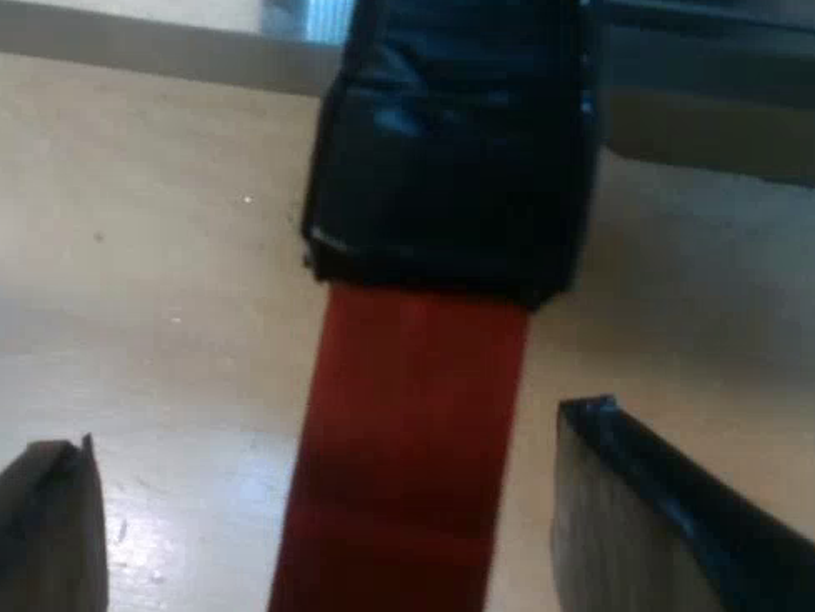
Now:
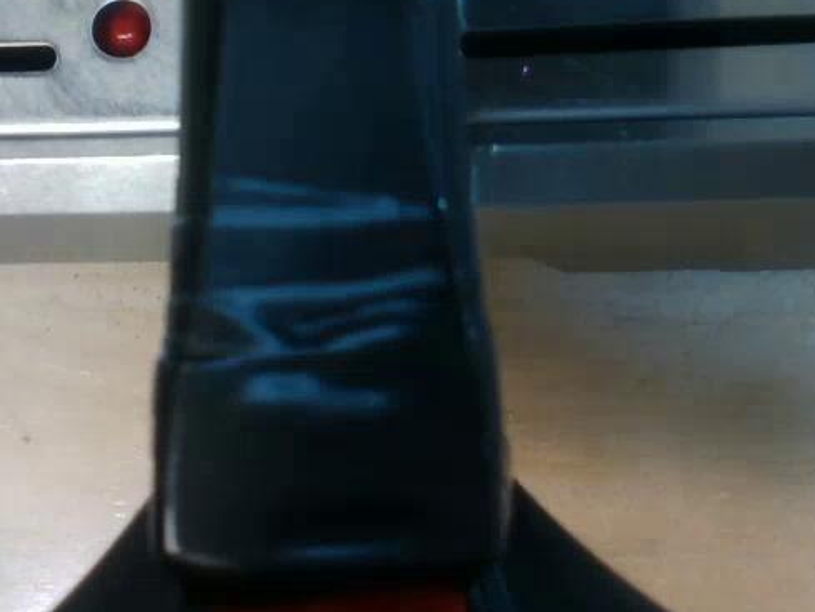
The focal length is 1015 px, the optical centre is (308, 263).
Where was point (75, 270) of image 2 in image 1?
[164, 91]
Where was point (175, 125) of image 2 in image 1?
out of view
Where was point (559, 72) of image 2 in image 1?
out of view
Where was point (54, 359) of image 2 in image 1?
[133, 169]
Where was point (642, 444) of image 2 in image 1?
[652, 327]
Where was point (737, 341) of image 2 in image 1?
[755, 249]
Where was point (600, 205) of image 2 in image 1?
[671, 96]
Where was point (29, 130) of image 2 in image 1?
out of view
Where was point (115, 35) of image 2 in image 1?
out of view
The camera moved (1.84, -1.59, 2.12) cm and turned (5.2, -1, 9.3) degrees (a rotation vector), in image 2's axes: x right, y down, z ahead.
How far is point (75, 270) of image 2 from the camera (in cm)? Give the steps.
Match in image 1: (164, 91)
Lens distortion: small
Without the rotation = (164, 91) rotated by (-5.2, 1, -9.3) degrees = (165, 208)
Shift in x = 165 - 75 = 90 px
Pixels from centre = 165 - 308 = -143 px
Depth = (focal length * move right - pixels from centre * move ahead) / shift = (1015 * 1.84 - (-143) * 2.12) / 90 = (1867.6 - (-303.16)) / 90 = 2170.76 / 90 = 24.1 cm
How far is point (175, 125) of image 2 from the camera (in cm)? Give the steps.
Match in image 1: out of view, so can't triangulate
Depth ~ 18.4 cm
